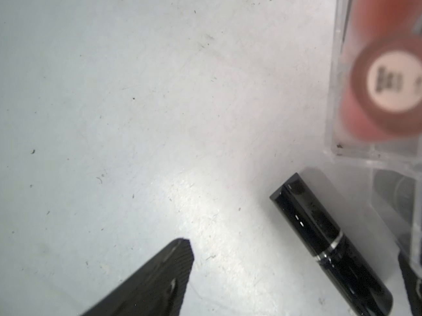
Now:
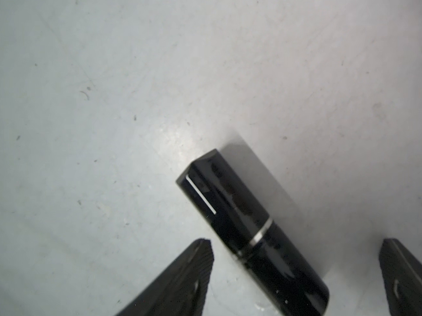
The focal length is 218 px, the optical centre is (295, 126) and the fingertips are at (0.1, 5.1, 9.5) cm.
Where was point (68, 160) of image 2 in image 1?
[82, 229]
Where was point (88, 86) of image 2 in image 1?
[102, 173]
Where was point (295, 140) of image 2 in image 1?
[245, 210]
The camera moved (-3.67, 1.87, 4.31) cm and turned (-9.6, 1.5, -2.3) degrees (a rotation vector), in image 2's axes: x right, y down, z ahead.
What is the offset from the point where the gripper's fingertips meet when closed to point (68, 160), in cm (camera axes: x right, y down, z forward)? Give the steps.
In image 1: (82, 229)
Lens distortion: small, but non-square pixels can throw off triangulation
Estimated depth: about 11.2 cm
Right of the camera: about -11.7 cm
Down from the camera: about 1.6 cm
From the fingertips = (right, down, depth) - fingertips = (-11.7, 1.6, 11.2) - (0.1, 5.1, 9.5) = (-11.8, -3.5, 1.7) cm
If I closed now, would that point be between the fingertips? no
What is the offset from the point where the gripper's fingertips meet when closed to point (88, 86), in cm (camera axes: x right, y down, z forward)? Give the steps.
In image 1: (102, 173)
Lens distortion: small, but non-square pixels can throw off triangulation
Estimated depth: about 10.7 cm
Right of the camera = (x - centre x) * depth / focal length = (88 - 295) * 10.7 / 218 = -10.2 cm
Down from the camera = (y - centre y) * depth / focal length = (86 - 126) * 10.7 / 218 = -2.0 cm
From the fingertips = (right, down, depth) - fingertips = (-10.2, -2.0, 10.7) - (0.1, 5.1, 9.5) = (-10.3, -7.1, 1.2) cm
If I closed now, would that point be between the fingertips? no
